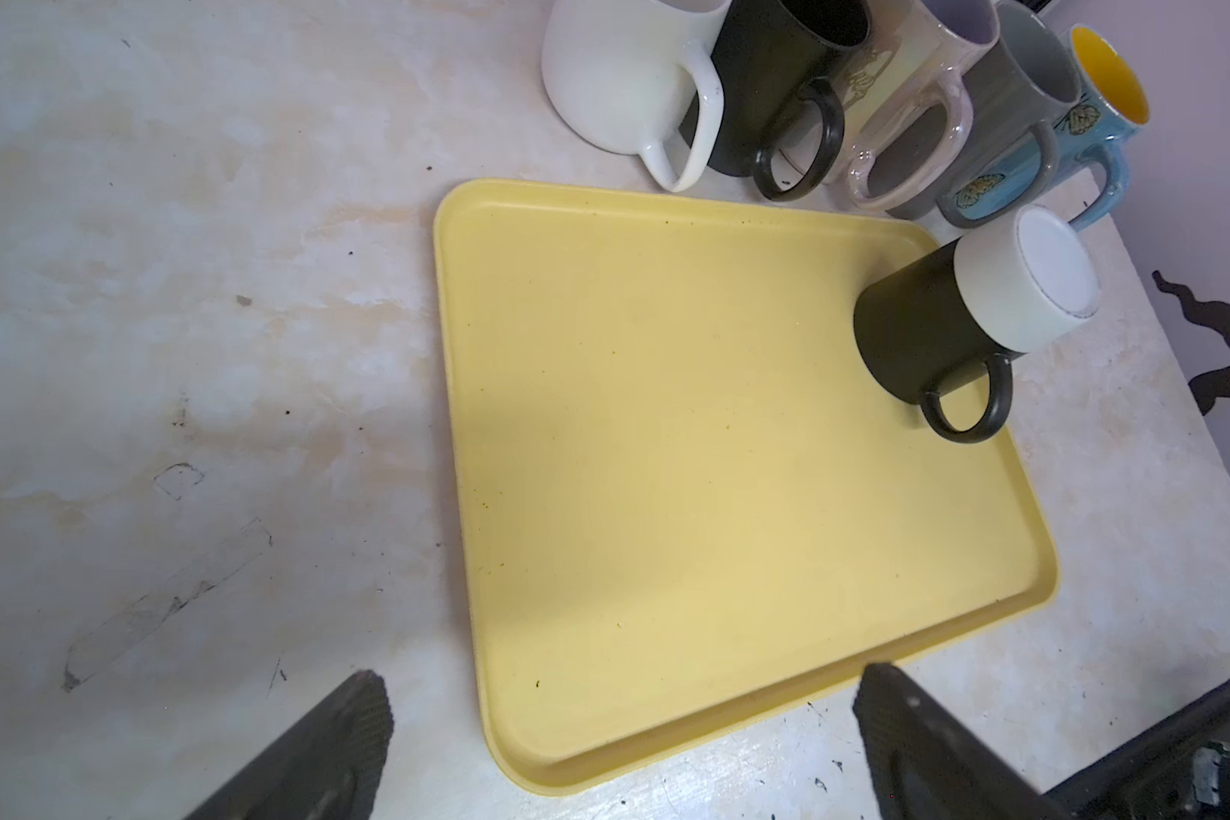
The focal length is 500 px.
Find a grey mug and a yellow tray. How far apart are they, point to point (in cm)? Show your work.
Grey mug: at (1021, 83), depth ≈ 30.8 cm
Yellow tray: at (730, 528), depth ≈ 27.1 cm
Gap in the image plane ≈ 30.9 cm
Depth gap = 30.8 - 27.1 = 3.7 cm
Distance = √(gap in the image plane² + depth gap²) = √(30.9² + 3.7²) = 31.1 cm
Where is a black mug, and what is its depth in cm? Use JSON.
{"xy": [795, 30], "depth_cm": 26.5}
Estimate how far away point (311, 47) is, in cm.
26.4
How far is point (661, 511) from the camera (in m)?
0.259
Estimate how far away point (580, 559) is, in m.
0.237
